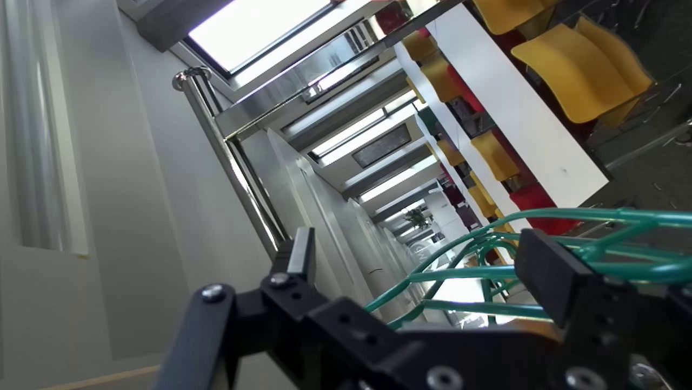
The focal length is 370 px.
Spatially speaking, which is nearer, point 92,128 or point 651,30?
point 92,128

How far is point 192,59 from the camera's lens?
4.132m

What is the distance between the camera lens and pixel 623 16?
201.1 cm

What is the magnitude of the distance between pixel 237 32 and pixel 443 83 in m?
2.486

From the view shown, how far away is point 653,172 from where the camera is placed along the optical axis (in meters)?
2.471

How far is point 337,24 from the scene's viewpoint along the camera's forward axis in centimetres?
451.9

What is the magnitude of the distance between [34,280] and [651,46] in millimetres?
2804

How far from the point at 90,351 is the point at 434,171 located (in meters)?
7.282

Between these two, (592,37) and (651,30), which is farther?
(651,30)

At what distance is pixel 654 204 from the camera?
2.642 metres

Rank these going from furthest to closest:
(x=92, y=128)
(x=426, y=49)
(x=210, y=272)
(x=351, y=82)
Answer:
1. (x=351, y=82)
2. (x=426, y=49)
3. (x=210, y=272)
4. (x=92, y=128)

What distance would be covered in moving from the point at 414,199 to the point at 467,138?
4410mm

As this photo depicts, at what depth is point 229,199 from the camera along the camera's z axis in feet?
10.826

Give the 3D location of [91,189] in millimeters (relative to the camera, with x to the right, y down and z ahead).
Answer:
(-885, -17, 1317)

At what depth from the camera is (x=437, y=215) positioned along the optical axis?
8.033m

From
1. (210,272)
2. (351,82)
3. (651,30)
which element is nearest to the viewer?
(651,30)

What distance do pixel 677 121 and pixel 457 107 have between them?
1882 millimetres

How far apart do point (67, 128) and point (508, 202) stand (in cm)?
326.5

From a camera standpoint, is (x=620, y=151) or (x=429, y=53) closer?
(x=620, y=151)

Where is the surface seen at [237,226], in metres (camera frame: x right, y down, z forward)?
(-0.879, 0.273, 3.148)

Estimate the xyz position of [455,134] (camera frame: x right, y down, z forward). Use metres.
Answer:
(1.228, -0.645, 3.953)

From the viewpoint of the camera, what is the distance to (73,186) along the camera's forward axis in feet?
4.088

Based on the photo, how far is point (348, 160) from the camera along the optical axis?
7382mm
